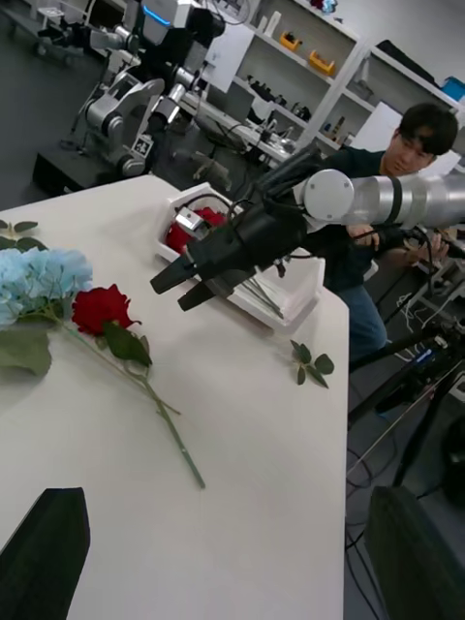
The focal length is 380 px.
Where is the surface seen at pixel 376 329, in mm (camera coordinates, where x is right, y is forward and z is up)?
(619, 1609, -83)

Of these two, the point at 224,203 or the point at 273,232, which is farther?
the point at 224,203

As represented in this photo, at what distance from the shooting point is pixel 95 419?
0.457 meters

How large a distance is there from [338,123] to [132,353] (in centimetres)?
565.1

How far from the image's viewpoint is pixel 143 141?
6.311ft

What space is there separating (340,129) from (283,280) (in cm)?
512.2

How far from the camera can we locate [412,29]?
15.024ft

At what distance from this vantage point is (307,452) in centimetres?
59.8

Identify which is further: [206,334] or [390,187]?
[206,334]

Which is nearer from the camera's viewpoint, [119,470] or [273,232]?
[119,470]

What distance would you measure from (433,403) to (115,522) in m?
1.328

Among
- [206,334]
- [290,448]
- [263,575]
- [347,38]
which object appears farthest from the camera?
[347,38]

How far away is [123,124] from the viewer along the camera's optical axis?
81.30 inches

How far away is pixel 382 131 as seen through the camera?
9.302ft

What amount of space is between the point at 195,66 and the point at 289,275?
1.630 metres

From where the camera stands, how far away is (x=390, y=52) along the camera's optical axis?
4705 mm

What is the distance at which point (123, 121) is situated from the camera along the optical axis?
205.3cm

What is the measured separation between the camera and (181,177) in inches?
144.74

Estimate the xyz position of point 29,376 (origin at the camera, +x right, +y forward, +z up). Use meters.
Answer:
(-0.242, 0.455, -0.080)

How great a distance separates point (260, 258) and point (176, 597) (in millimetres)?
389

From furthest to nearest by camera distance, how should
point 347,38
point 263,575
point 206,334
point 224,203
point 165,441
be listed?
point 347,38
point 224,203
point 206,334
point 165,441
point 263,575

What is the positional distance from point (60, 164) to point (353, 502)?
92.54 inches

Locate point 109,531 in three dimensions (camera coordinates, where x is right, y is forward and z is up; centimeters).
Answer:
(-12.0, 37.4, -22.0)
